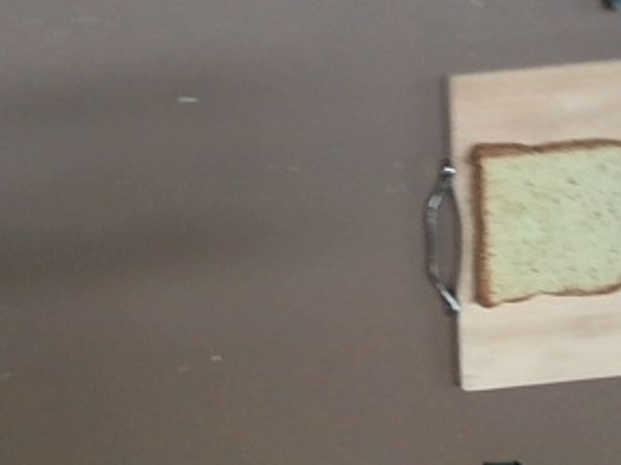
(1) Is the surface at (133, 265) more distant from the camera than 81 centimeters? Answer yes or no.
Solution: No
(2) Is the surface at (41, 284) more distant from the camera than 30 centimeters? Answer yes or no.
Solution: Yes
(3) Is the surface at (536, 207) more distant from the camera than 90 centimeters? Answer yes or no.
Solution: No
(4) Is the surface at (225, 269) more distant from the camera than 100 centimeters? Answer yes or no.
Solution: No
(5) Is the surface at (523, 47) more distant from the camera than 78 centimeters? Answer yes or no.
Solution: No
(6) Is the surface at (255, 218) more distant from the camera than 80 centimeters? Answer yes or no.
Solution: No
(7) In this picture, how far from the camera is the surface at (274, 461)? Answer in a sentence.
Solution: From where the picture was taken, the surface at (274, 461) is about 65.0 centimeters away.
(8) How far apart are the surface at (274, 461) and the surface at (41, 284) in real space, point to point? Answer in a sentence.
Solution: Taking depth into account, the surface at (274, 461) and the surface at (41, 284) are 22.3 centimeters apart.
